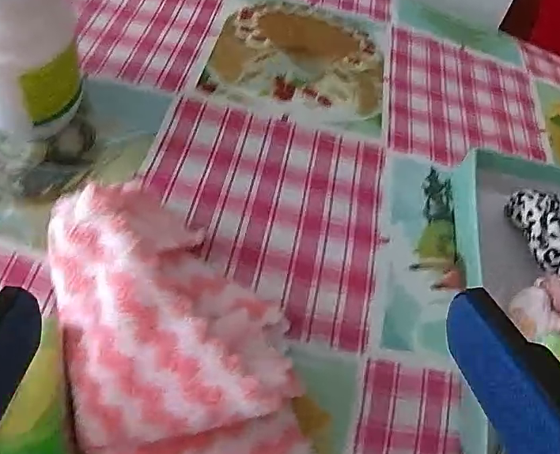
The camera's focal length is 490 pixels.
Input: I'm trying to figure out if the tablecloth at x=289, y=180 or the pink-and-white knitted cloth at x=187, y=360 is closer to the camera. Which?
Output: The pink-and-white knitted cloth
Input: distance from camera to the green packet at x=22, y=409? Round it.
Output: 15 cm
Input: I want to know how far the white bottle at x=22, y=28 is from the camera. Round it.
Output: 17 cm
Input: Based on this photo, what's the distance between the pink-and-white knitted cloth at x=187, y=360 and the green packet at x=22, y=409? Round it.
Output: 6 cm
